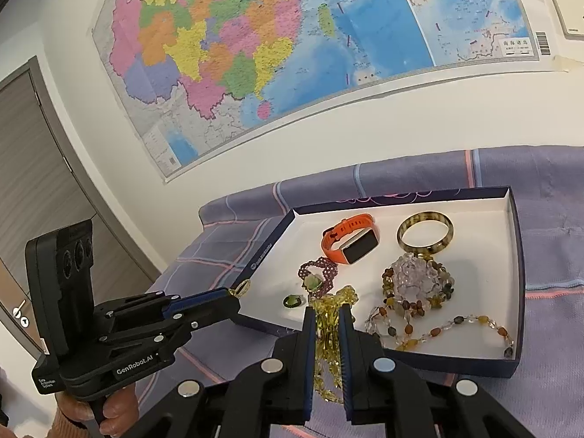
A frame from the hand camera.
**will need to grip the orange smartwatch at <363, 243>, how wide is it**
roughly 6 centimetres

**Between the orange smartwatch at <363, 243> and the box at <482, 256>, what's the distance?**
roughly 12 centimetres

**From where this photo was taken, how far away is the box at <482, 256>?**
roughly 22 centimetres

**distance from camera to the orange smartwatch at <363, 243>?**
roughly 28 centimetres

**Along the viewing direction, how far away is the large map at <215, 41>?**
roughly 32 centimetres

